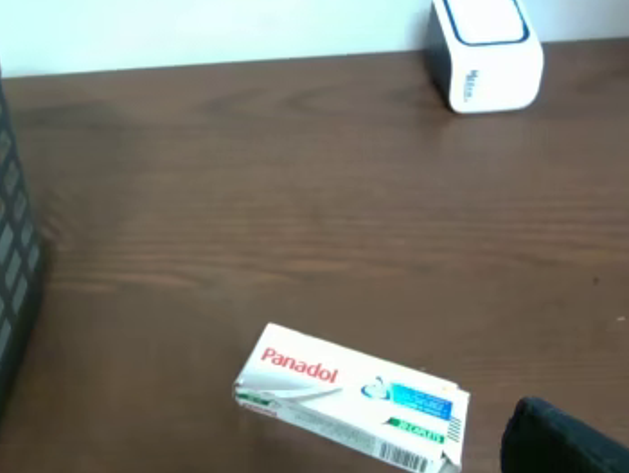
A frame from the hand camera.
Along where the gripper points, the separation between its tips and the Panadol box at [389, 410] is 0.176m.
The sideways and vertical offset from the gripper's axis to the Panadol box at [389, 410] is 0.084m to the right and 0.167m down.
